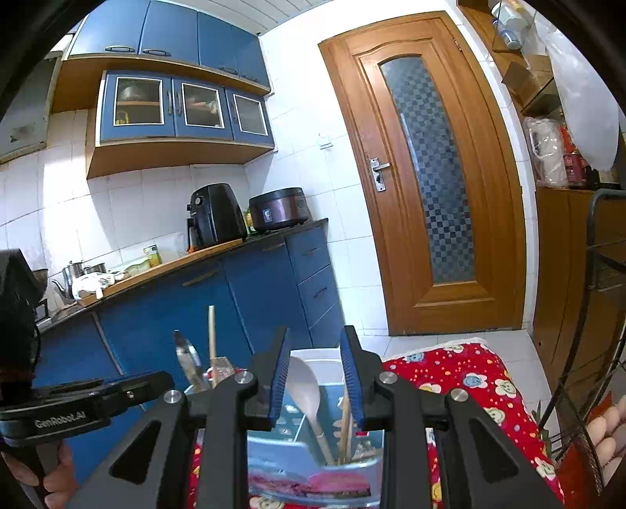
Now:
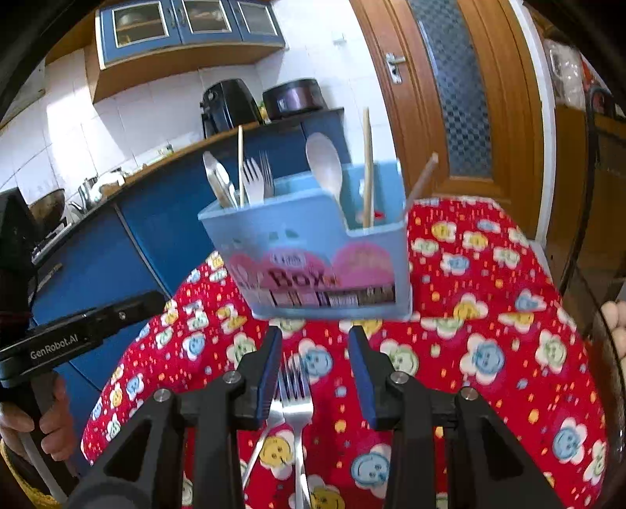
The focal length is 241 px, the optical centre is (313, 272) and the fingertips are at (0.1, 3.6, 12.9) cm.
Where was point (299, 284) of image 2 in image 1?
[277, 484]
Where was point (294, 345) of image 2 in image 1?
out of view
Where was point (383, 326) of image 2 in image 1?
out of view
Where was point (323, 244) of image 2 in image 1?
[299, 471]
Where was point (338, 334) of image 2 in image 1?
out of view
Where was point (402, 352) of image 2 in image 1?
out of view
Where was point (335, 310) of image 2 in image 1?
[311, 499]
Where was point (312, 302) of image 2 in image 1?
[289, 493]
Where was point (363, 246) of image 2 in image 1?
[338, 473]
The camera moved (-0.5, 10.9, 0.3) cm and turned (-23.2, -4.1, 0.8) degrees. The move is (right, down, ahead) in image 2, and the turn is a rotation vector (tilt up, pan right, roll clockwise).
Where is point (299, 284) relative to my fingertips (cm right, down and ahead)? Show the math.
Same point in image 1: (277, 484)
Lens distortion: too large to triangulate
Estimated depth ≈ 22.1 cm
Right of the camera = (x − centre x) × depth ÷ focal length = (299 − 313) × 22.1 ÷ 241 = -1.3 cm
Down from the camera = (y − centre y) × depth ÷ focal length = (284 − 272) × 22.1 ÷ 241 = 1.1 cm
From the fingertips = (right, down, depth) − fingertips = (-1.3, 1.1, 22.1) − (0.1, 3.6, 12.9) = (-1.4, -2.5, 9.2) cm
Between the fingers? no
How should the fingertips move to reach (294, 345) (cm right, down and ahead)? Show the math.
Same point in image 1: out of view, so can't triangulate
Estimated depth ≈ 21.9 cm
Right of the camera ≈ -1.9 cm
Down from the camera ≈ 6.9 cm
From the fingertips = (right, down, depth) − fingertips = (-1.9, 6.9, 21.9) − (0.1, 3.6, 12.9) = (-2.0, 3.3, 9.0) cm
Between the fingers? no
